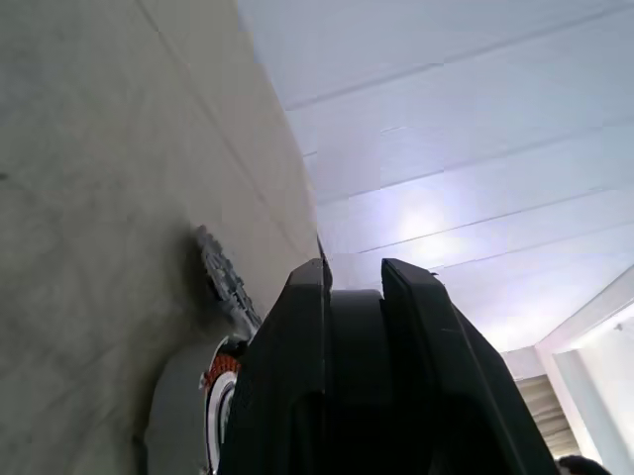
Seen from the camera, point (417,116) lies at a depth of 91.1 cm.
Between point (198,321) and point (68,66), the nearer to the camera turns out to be point (68,66).
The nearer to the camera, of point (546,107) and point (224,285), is point (224,285).
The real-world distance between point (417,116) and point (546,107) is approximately 31.1 cm.
